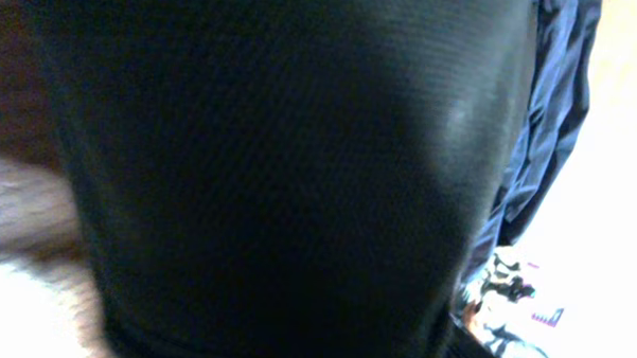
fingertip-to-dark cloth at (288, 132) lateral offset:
Left by 0.6 cm
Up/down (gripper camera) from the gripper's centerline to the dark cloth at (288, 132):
Up
